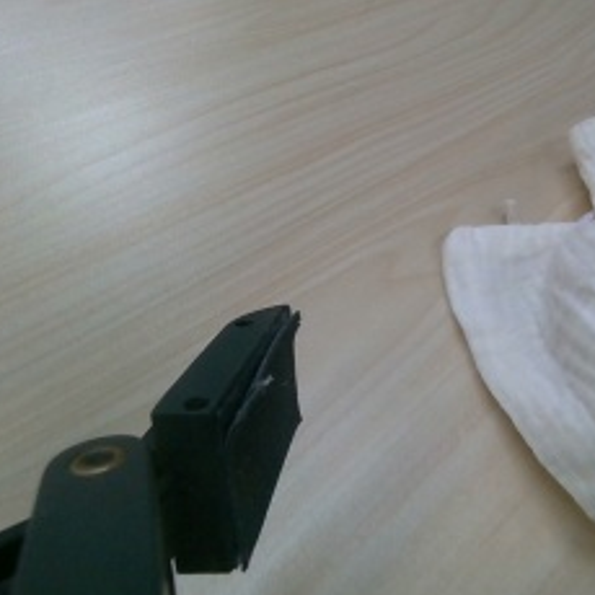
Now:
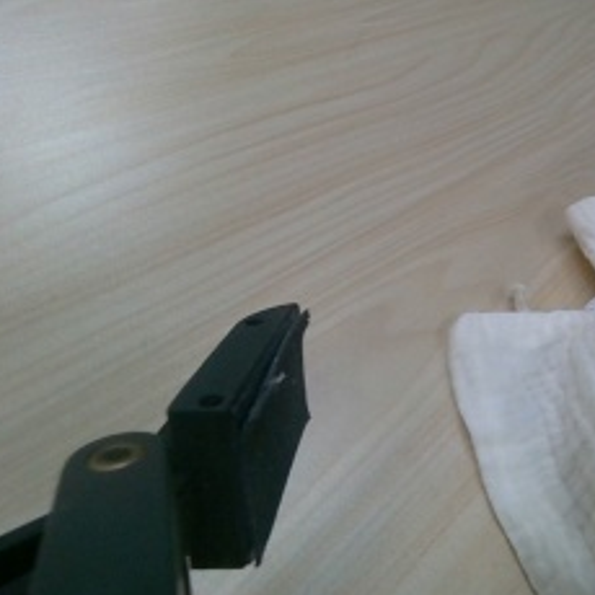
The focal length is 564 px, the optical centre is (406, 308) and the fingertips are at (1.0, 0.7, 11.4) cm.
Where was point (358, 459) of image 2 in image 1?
[365, 385]
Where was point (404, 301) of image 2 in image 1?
[410, 241]
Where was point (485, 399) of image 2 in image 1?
[476, 299]
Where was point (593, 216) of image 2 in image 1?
[593, 138]
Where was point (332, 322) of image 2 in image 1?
[341, 267]
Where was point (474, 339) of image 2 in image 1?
[467, 249]
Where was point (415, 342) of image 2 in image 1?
[424, 282]
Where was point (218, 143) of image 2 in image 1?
[234, 109]
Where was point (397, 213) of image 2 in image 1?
[405, 163]
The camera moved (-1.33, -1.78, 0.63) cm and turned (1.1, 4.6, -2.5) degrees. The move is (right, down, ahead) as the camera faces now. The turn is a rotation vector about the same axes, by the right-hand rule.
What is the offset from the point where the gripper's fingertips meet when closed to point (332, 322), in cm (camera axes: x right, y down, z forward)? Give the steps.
Same point in image 1: (341, 267)
Lens distortion: small
Without the rotation = (341, 267) rotated by (-1.1, -4.6, 2.5) degrees = (296, 274)
Disparity in y = 274 - 322 = -48 px
Pixels from centre = 274 - 308 = -34 px
Depth = (focal length · move down - pixels from centre · move ahead) / disparity = (564 · (-1.78) - (-34) · 0.63) / (-48) = (-1003.92 - (-21.42)) / (-48) = -982.5 / (-48) = 20.5 cm
Right of the camera = (x - centre x) · depth / focal length = (332 - 406) · 20.5 / 564 = -2.7 cm
Down from the camera = (y - centre y) · depth / focal length = (322 - 308) · 20.5 / 564 = 0.5 cm
Offset = (right, down, depth) - fingertips = (-2.7, 0.5, 20.5) - (1.0, 0.7, 11.4) = (-3.7, -0.2, 9.1) cm
Would the fingertips close on that exact spot? no
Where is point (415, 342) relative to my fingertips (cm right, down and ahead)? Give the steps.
Same point in image 1: (424, 282)
Lens distortion: small
Without the rotation = (424, 282) rotated by (-1.1, -4.6, 2.5) degrees = (380, 293)
Disparity in y = 293 - 342 = -49 px
Pixels from centre = 293 - 308 = -15 px
Depth = (focal length · move down - pixels from centre · move ahead) / disparity = (564 · (-1.78) - (-15) · 0.63) / (-49) = (-1003.92 - (-9.45)) / (-49) = -994.47 / (-49) = 20.3 cm
Right of the camera = (x - centre x) · depth / focal length = (415 - 406) · 20.3 / 564 = 0.3 cm
Down from the camera = (y - centre y) · depth / focal length = (342 - 308) · 20.3 / 564 = 1.2 cm
Offset = (right, down, depth) - fingertips = (0.3, 1.2, 20.3) - (1.0, 0.7, 11.4) = (-0.7, 0.5, 8.9) cm
Would the fingertips close on that exact spot? no
